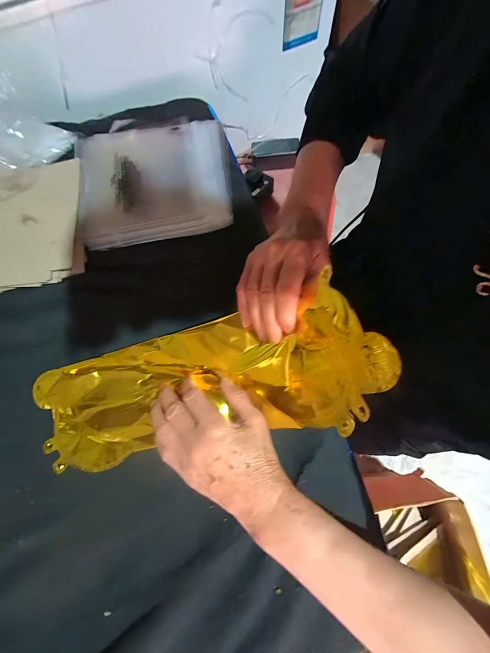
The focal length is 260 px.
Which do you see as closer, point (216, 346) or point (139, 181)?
point (216, 346)

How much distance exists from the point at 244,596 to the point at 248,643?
0.032m

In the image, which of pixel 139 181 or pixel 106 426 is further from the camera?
pixel 139 181

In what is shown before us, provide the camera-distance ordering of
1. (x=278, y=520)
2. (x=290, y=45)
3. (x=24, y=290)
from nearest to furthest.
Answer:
(x=278, y=520) < (x=24, y=290) < (x=290, y=45)

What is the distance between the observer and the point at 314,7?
57.7cm

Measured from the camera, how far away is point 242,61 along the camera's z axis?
2.010 ft

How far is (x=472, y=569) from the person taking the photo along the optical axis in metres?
0.570

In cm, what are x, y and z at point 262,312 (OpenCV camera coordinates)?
(1.7, -1.5, 26.5)

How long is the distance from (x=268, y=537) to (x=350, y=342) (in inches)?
6.98

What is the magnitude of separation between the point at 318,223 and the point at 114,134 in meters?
0.405

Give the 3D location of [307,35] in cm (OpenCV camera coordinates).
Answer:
(14.6, -68.3, 61.5)

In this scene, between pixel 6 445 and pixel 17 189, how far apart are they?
370mm

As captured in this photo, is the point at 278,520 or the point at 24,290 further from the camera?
the point at 24,290

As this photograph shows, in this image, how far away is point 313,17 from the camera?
59.1cm

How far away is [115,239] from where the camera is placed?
1.236 ft

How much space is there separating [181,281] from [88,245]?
0.448ft

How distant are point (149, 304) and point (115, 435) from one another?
0.199 m

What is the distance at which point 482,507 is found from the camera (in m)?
0.841

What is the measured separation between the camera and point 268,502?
226 millimetres

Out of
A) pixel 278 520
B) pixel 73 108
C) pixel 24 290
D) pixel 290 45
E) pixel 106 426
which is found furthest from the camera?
pixel 290 45

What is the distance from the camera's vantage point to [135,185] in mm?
408

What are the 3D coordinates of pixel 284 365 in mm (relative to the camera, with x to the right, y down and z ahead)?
(42, 42, 279)

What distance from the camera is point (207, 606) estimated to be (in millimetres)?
255
